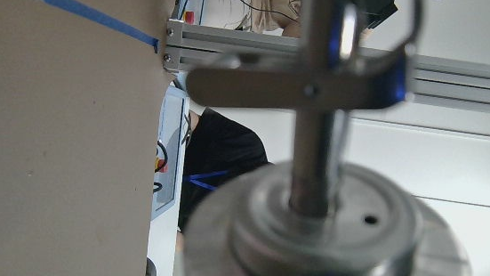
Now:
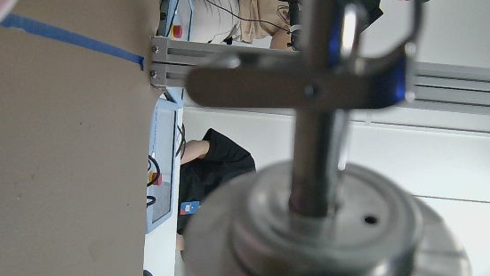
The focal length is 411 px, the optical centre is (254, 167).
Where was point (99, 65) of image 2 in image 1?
[114, 44]
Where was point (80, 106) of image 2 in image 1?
[94, 84]
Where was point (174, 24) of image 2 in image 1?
[187, 10]
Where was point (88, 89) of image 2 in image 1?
[103, 68]
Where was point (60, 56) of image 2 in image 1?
[77, 31]
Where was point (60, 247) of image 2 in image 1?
[68, 229]
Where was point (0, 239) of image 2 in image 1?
[10, 215]
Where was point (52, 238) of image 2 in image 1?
[61, 218]
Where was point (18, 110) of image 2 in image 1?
[33, 84]
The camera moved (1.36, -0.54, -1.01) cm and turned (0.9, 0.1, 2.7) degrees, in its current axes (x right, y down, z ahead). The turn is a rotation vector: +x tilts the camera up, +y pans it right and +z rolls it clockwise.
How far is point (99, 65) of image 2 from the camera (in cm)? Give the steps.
Match in image 1: (114, 44)
Lens distortion: small
Corrected for the turn = (114, 44) rotated by (-0.9, -0.1, -2.7) degrees = (108, 58)
Parallax in x = 108 - 99 = 9 px, too small to triangulate
Depth ≈ 41.3 cm
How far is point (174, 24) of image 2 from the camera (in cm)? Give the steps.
Match in image 1: (187, 10)
Lens distortion: small
Corrected for the turn = (187, 10) rotated by (-0.9, -0.1, -2.7) degrees = (180, 21)
Parallax in x = 180 - 174 = 6 px, too small to triangulate
Depth ≈ 94.2 cm
